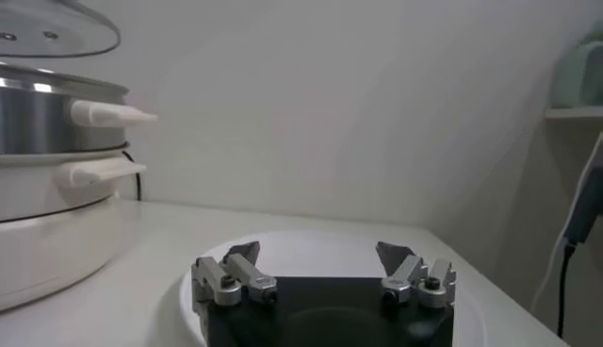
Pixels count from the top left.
The picture puts the lid at (57, 28) at a depth of 615 mm.
In camera coordinates, the steamer at (47, 123) has a depth of 275 mm.
In this image, the depth of the flat white plate at (311, 240) is roughly 502 mm.
The camera is separated from point (176, 237) by 501 mm.
The distance from the camera to point (297, 190) is 689 mm.
